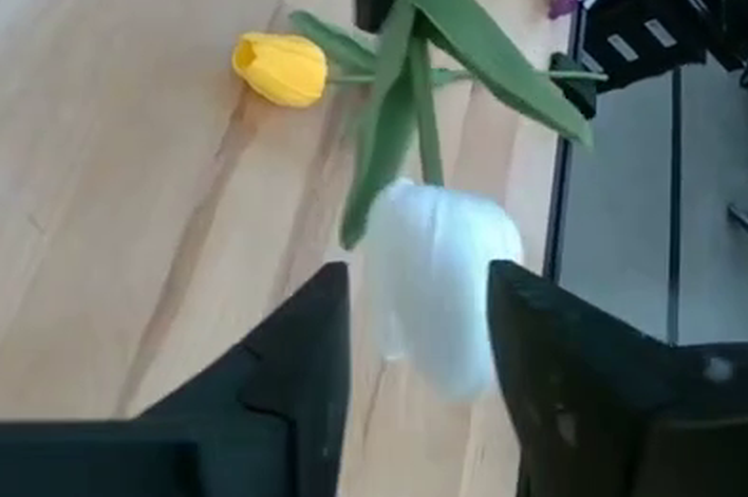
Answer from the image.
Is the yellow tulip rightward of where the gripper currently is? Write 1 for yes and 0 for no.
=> 0
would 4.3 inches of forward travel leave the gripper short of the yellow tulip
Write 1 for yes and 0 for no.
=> 1
